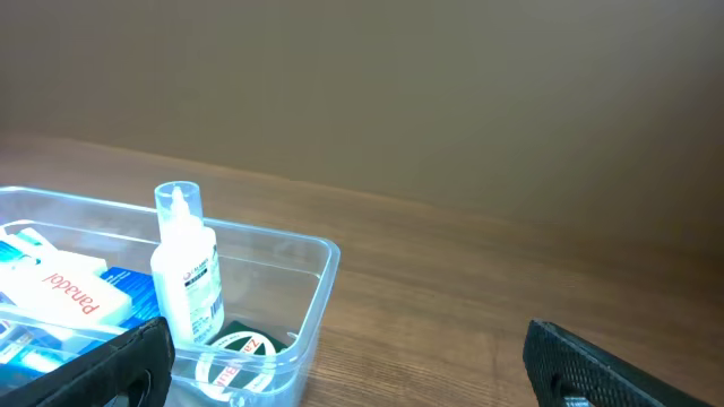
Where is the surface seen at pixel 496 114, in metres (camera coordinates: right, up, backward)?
(0.198, 0.126, -0.528)

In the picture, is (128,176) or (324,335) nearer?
(324,335)

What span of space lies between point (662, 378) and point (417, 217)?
333 mm

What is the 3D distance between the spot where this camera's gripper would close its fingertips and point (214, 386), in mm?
200

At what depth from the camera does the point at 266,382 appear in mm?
227

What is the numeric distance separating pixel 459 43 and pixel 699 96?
12.19 inches

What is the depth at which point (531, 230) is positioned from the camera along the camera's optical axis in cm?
57.0

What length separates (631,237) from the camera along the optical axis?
56.6 centimetres

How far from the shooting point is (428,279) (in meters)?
0.430

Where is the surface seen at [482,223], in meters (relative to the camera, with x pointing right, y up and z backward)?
(0.194, -0.033, -0.574)

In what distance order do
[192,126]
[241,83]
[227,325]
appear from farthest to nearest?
1. [192,126]
2. [241,83]
3. [227,325]

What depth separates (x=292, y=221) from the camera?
52.3 cm

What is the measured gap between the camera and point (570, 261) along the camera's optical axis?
0.499 m

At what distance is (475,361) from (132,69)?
0.682m

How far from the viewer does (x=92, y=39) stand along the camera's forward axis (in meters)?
0.613

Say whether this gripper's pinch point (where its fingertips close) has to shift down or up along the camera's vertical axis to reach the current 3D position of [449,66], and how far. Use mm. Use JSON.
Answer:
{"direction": "up", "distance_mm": 225}

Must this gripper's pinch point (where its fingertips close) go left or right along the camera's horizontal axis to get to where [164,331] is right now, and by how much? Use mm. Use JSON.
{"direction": "left", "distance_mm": 48}

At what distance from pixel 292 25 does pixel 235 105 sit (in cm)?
16.5

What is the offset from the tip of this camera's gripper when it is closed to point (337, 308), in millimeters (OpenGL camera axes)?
(-21, -73, -280)

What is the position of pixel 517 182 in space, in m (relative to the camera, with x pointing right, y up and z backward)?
(0.246, 0.030, -0.567)

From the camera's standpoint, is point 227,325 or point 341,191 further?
point 341,191

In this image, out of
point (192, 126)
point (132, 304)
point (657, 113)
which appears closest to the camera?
point (132, 304)

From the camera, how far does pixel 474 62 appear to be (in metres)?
0.502

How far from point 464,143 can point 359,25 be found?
0.750ft

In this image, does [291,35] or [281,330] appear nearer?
[281,330]

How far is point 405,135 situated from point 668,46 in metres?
0.342

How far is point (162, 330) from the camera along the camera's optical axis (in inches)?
3.50
